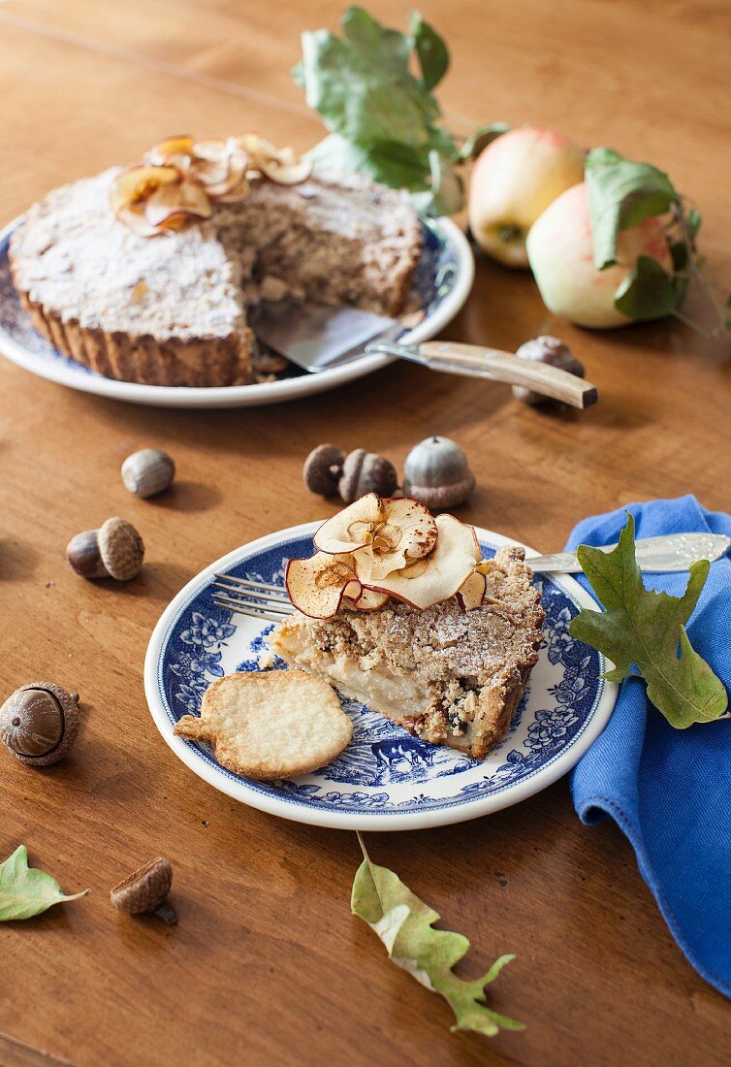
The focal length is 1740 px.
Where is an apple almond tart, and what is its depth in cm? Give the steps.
Location: (205, 255)
Opposite edges: (16, 287), (416, 220)
Span in pixels = √((416 - 16)² + (287 - 220)²) = 406 px
Real span ≈ 20.1 cm
Depth = focal length × real span / span in pixels = 1740 × 20.1 / 406 = 86.1 cm
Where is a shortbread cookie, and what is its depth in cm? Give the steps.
Location: (269, 724)
Opposite edges: (179, 722), (352, 727)
Span in pixels = √((352 - 179)² + (727 - 722)²) = 173 px
Real span ≈ 6.1 cm
Depth = focal length × real span / span in pixels = 1740 × 6.1 / 173 = 61.4 cm
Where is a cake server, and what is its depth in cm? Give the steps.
Location: (379, 337)
Opposite edges: (251, 320), (596, 394)
Span in pixels = √((596 - 251)² + (394 - 320)²) = 353 px
Real span ≈ 17.2 cm
Depth = focal length × real span / span in pixels = 1740 × 17.2 / 353 = 84.8 cm
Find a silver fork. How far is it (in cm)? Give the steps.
Location: (555, 564)
Opposite edges: (213, 601), (730, 542)
Span in pixels = √((730 - 213)² + (601 - 542)²) = 520 px
Real span ≈ 20.3 cm
Depth = focal length × real span / span in pixels = 1740 × 20.3 / 520 = 67.9 cm
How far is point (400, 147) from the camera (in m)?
0.94
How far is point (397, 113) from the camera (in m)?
0.96
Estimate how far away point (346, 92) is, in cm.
95.0
